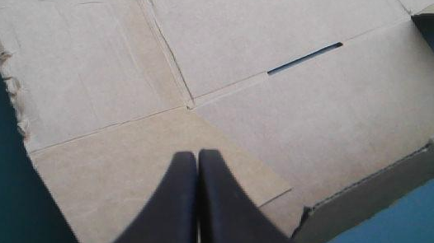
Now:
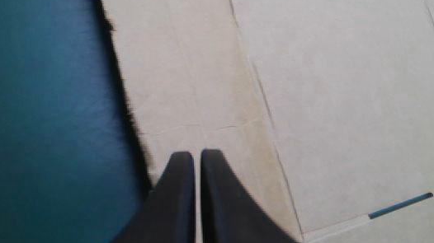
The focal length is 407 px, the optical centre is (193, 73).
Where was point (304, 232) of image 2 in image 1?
[194, 97]
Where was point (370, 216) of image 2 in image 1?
[270, 72]
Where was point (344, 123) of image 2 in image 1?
out of view
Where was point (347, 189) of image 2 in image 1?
[241, 50]
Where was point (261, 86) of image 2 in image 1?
out of view
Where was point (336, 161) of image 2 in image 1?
[225, 27]
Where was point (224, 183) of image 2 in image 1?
on the gripper
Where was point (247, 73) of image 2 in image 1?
out of view
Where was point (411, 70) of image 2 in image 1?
out of view
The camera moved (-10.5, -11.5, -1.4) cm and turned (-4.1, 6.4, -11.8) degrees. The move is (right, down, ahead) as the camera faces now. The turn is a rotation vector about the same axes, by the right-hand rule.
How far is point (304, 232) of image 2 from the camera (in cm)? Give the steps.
Same point in image 1: (194, 97)
Lens distortion: small
Corrected for the turn = (194, 97) rotated by (4.1, -6.4, 11.8) degrees = (147, 63)
Disparity in y = 63 - 232 = -169 px
Pixels from centre = 63 - 73 = -10 px
Depth = (focal length * move down - pixels from centre * move ahead) / disparity = (407 * (-11.5) - (-10) * (-1.4)) / (-169) = (-4680.5 - 14) / (-169) = -4694.5 / (-169) = 27.8 cm
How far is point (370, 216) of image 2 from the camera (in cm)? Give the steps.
Same point in image 1: (270, 72)
Lens distortion: small
Corrected for the turn = (270, 72) rotated by (4.1, -6.4, 11.8) degrees = (226, 54)
Disparity in y = 54 - 216 = -162 px
Pixels from centre = 54 - 73 = -19 px
Depth = (focal length * move down - pixels from centre * move ahead) / disparity = (407 * (-11.5) - (-19) * (-1.4)) / (-162) = (-4680.5 - 26.6) / (-162) = -4707.1 / (-162) = 29.1 cm
